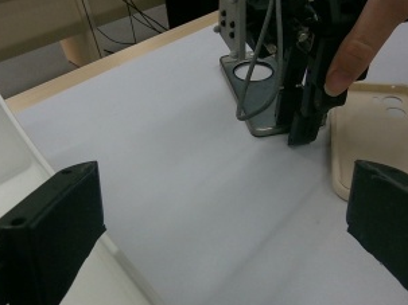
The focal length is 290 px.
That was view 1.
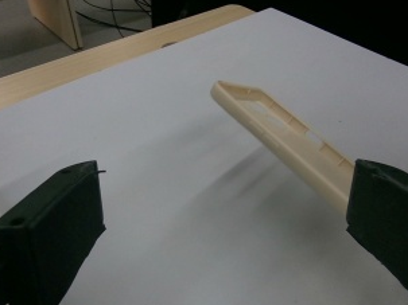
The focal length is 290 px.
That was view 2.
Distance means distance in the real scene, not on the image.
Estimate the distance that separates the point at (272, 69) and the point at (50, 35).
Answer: 1793 millimetres
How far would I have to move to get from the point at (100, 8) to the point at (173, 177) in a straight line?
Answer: 2110 millimetres
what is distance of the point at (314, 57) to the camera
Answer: 478 millimetres
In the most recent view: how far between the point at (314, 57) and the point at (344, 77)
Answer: 63 millimetres
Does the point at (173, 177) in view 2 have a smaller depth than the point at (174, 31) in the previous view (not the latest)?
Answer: Yes
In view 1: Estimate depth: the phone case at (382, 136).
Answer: 280 millimetres
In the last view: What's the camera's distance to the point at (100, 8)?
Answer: 2007 millimetres
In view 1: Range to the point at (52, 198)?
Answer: 70 millimetres
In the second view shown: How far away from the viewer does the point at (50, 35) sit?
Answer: 1776 millimetres
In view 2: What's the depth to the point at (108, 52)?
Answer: 476 millimetres
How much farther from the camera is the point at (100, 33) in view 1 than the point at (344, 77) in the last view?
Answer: 1257 millimetres
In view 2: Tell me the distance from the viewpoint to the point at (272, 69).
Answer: 445 millimetres
